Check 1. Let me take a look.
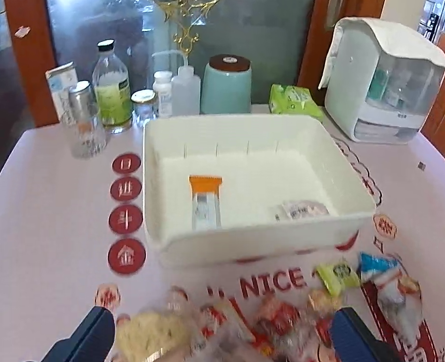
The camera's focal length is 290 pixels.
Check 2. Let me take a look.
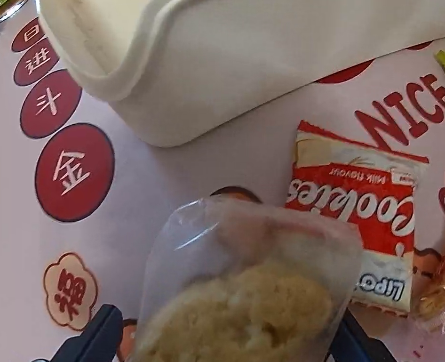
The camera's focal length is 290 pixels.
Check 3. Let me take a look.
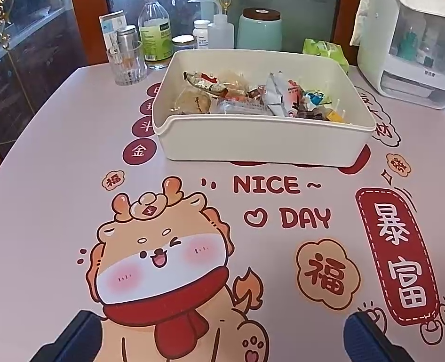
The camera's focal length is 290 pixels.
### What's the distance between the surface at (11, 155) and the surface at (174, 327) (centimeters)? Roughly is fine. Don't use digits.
forty-eight centimetres

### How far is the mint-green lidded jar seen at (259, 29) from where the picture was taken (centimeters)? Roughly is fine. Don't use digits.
fifty-nine centimetres

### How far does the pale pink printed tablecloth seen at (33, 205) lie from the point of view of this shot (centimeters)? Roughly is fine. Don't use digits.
thirty-eight centimetres

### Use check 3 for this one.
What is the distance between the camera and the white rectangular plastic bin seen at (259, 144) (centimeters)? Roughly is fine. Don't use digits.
thirty-nine centimetres

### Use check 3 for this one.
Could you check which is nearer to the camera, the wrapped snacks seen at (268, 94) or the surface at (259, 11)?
the wrapped snacks seen at (268, 94)

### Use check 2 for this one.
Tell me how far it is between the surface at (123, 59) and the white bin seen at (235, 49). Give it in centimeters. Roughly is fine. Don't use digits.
four centimetres

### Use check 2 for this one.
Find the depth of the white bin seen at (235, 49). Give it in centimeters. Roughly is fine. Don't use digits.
ten centimetres

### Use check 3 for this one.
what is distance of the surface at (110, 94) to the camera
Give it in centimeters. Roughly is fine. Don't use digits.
fifty-nine centimetres

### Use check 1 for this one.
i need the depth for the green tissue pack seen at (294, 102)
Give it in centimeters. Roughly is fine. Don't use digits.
sixty centimetres

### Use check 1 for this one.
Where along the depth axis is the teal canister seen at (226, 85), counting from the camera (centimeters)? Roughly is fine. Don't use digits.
fifty-eight centimetres

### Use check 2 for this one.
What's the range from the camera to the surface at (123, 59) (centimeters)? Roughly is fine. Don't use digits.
eight centimetres

